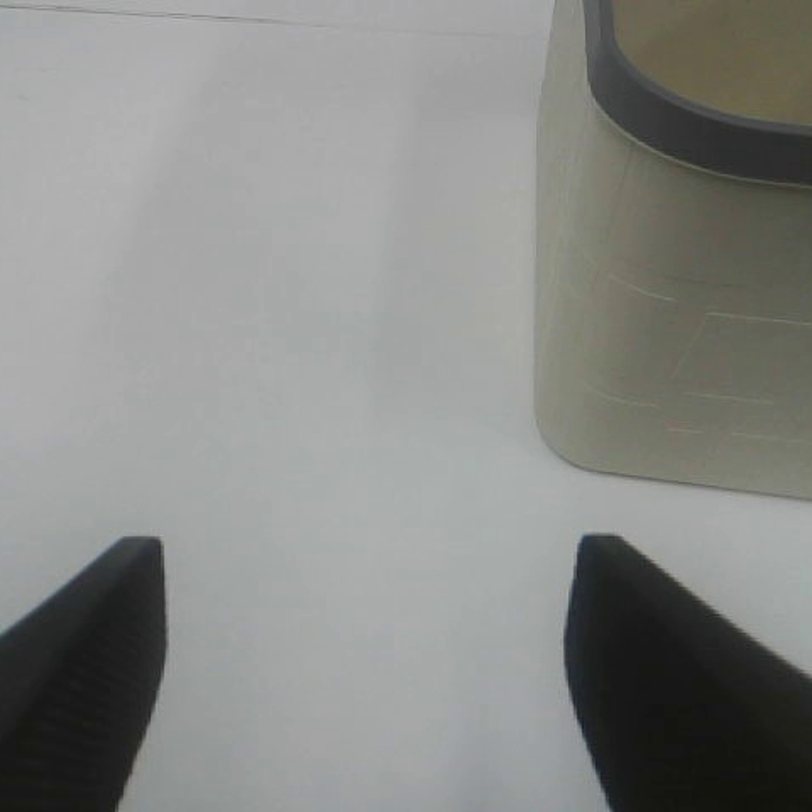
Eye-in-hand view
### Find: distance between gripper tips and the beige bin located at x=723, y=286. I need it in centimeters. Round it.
25

